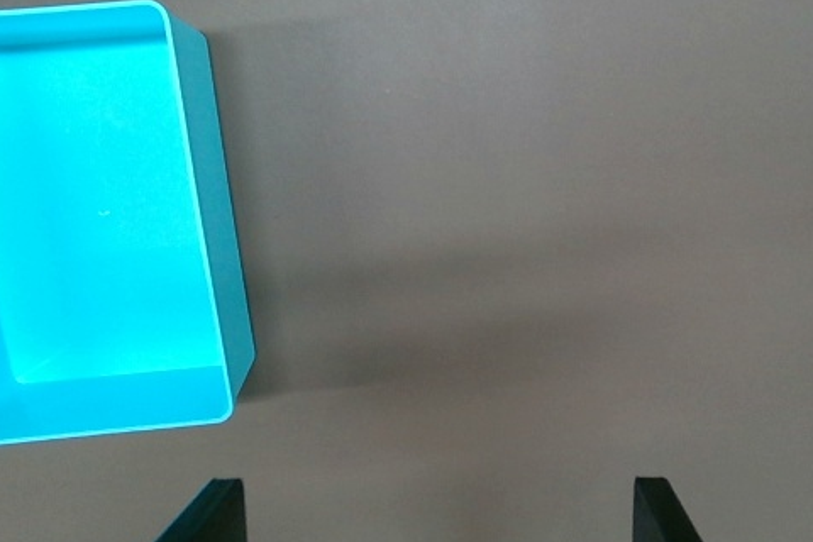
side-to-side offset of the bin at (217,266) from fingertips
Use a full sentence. The sideways correction needed to align the end effector with the bin at (217,266) is 200 millimeters to the left.
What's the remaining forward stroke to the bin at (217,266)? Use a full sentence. Looking down the gripper's axis, the fingertips are behind the bin at (217,266) by 354 millimeters.
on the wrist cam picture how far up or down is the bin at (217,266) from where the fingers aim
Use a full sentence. In the gripper's frame, the bin at (217,266) sits relative to its pointing line, up or down, at 11 millimeters up.
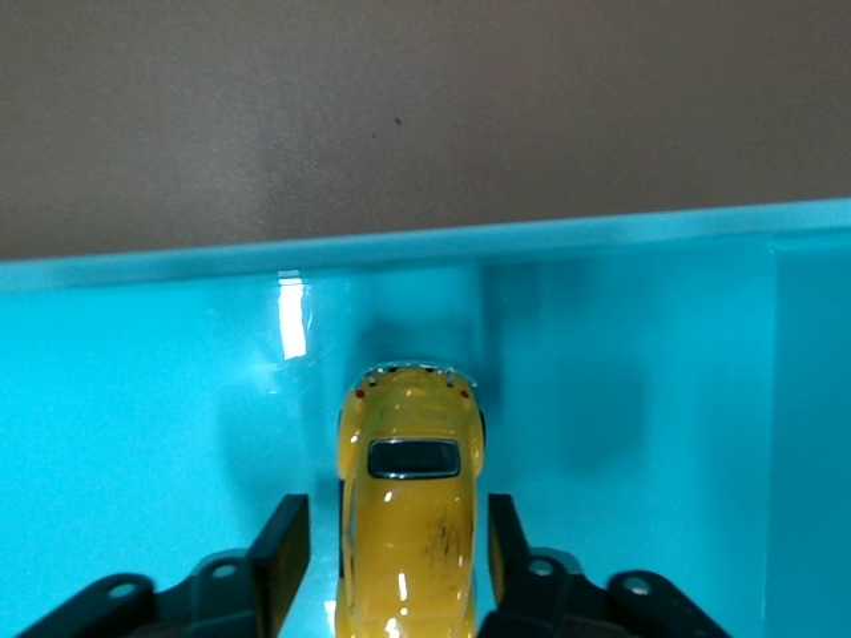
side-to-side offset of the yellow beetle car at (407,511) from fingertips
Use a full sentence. The sideways correction needed to align the end effector with the yellow beetle car at (407,511) is 4 millimeters to the right.
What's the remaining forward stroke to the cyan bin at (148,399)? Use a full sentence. Looking down the gripper's axis, the fingertips are behind the cyan bin at (148,399) by 10 millimeters.
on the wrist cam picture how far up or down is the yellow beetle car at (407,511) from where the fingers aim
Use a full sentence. In the gripper's frame, the yellow beetle car at (407,511) sits relative to its pointing line, up or down, at 14 millimeters up.
